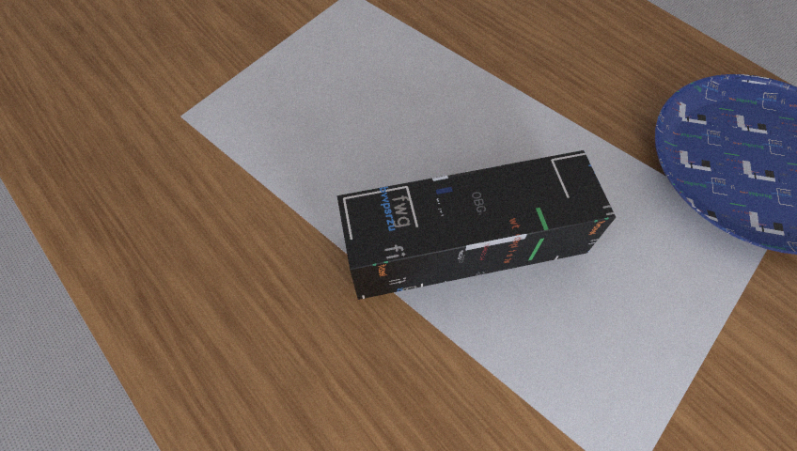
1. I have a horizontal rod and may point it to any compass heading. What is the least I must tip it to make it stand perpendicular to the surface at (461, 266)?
0 deg
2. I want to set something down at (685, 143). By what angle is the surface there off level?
0 deg
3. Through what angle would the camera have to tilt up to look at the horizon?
62 deg
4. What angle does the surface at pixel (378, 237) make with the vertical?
90 deg
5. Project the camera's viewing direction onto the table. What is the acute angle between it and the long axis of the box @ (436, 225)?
80 deg
